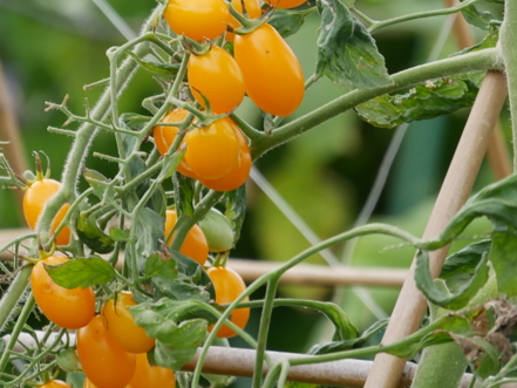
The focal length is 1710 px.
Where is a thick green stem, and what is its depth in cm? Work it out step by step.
Pixel: (366, 94)
Edge pixels: (251, 144), (496, 48)
Size in the image = sqrt((496 - 251)^2 + (144 - 48)^2) = 263 px
Actual size ≈ 9.1 cm
Distance from the camera = focal length * actual size / size in the image = 1710 * 9.1 / 263 = 59.2 cm
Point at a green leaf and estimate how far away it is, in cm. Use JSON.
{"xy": [344, 25], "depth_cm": 56.0}
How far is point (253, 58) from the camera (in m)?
0.562
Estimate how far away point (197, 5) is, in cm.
55.2
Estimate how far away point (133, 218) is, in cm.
57.4
